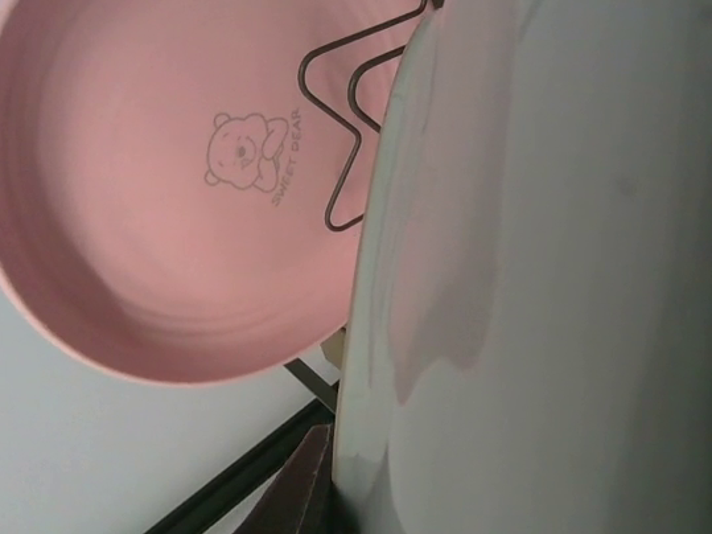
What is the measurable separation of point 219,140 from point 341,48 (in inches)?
2.42

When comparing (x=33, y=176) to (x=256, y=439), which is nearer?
(x=33, y=176)

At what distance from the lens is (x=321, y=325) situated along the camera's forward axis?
10.53 inches

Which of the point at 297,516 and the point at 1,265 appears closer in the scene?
the point at 297,516

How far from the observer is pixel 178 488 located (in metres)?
0.56

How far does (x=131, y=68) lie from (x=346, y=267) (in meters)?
0.13

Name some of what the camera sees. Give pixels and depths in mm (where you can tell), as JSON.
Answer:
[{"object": "pale-backed plate", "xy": [589, 275]}, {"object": "pink plate", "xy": [153, 169], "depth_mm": 199}]

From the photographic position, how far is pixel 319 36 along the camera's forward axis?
7.95 inches

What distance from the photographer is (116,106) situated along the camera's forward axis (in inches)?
6.98

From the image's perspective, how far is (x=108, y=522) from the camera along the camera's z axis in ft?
1.69

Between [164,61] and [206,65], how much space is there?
16mm

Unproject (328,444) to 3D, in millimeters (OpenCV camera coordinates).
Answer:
(-4, 28, 82)

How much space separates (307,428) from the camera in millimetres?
615

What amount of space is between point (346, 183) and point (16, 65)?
0.452 feet

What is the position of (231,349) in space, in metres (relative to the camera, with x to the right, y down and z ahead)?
(-0.058, 0.039, 0.245)

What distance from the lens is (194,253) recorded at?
22.6 cm

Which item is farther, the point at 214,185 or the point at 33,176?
the point at 214,185

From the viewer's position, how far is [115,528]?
52.2 centimetres
